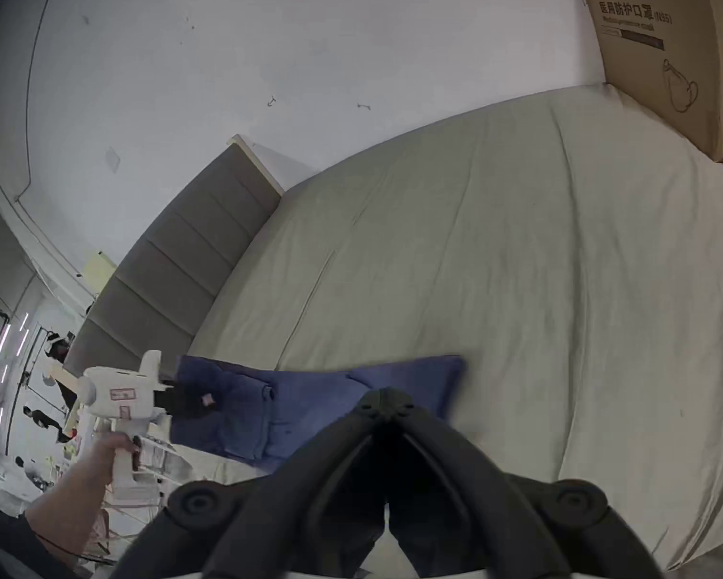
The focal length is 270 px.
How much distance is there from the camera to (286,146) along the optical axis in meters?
1.103

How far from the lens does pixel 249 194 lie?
3.636ft

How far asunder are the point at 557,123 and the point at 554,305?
0.554 meters

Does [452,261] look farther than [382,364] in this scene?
Yes

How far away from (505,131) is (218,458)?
101.4cm

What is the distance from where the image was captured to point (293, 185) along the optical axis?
127.3cm

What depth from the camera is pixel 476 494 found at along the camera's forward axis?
0.048 meters

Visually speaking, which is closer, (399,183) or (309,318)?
(309,318)

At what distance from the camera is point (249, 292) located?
76.6 cm

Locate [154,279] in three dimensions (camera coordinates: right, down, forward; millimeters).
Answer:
(-682, -25, 732)

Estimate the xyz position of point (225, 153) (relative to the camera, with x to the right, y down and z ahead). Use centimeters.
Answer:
(-61.4, -59.3, 101.9)

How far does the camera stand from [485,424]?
24.8cm

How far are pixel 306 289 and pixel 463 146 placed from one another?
548 mm

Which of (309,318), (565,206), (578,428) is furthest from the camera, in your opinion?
(309,318)

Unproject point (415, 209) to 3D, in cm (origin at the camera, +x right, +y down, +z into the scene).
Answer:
(11.4, -17.0, 55.6)

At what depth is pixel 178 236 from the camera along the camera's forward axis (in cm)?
81.9

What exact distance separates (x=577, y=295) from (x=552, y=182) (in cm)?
25.2

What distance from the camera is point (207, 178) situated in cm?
93.3

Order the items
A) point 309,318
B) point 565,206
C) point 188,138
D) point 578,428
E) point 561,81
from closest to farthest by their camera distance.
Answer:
point 578,428
point 565,206
point 309,318
point 561,81
point 188,138

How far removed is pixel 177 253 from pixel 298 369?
0.690 m

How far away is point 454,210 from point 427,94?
0.631 m

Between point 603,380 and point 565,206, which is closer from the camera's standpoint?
point 603,380

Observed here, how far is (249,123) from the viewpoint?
102.3 centimetres
